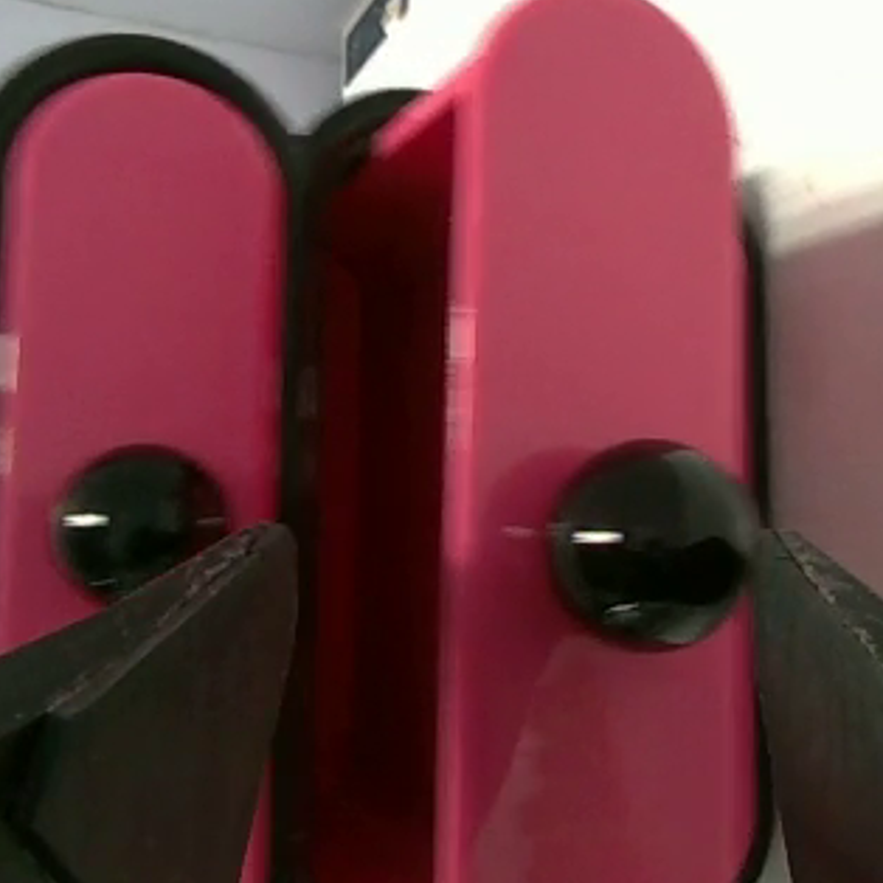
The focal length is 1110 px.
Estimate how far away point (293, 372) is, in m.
0.23
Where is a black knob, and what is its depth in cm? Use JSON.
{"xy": [651, 530], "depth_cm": 15.1}
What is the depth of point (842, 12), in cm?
26.5
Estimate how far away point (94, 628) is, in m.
0.10
